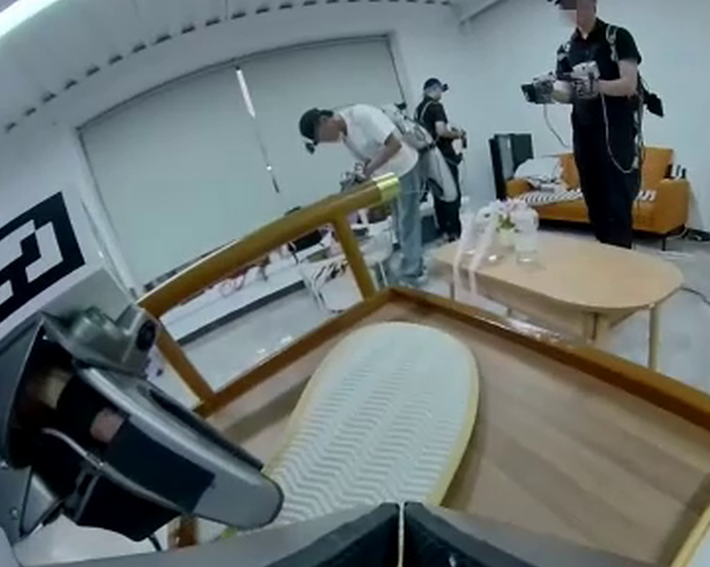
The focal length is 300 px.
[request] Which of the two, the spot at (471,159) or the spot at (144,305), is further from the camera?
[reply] spot at (471,159)
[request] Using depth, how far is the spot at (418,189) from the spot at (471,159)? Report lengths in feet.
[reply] 6.6
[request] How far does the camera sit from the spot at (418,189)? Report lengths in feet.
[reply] 6.9
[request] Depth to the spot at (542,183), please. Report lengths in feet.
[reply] 9.4
